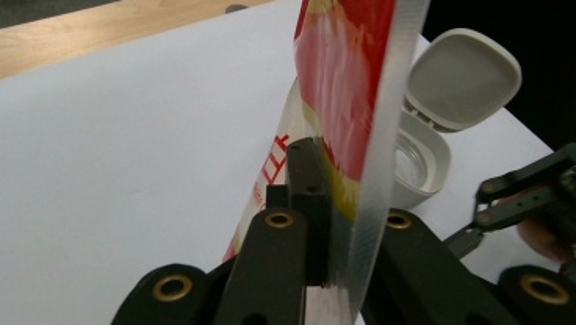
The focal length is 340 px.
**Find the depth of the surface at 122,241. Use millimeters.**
266

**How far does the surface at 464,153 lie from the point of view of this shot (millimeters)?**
445

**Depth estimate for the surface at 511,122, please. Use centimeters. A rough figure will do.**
51

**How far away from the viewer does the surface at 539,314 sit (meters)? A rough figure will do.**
0.05

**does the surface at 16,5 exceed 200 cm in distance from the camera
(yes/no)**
no

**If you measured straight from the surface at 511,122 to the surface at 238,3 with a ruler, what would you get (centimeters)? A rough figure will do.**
44

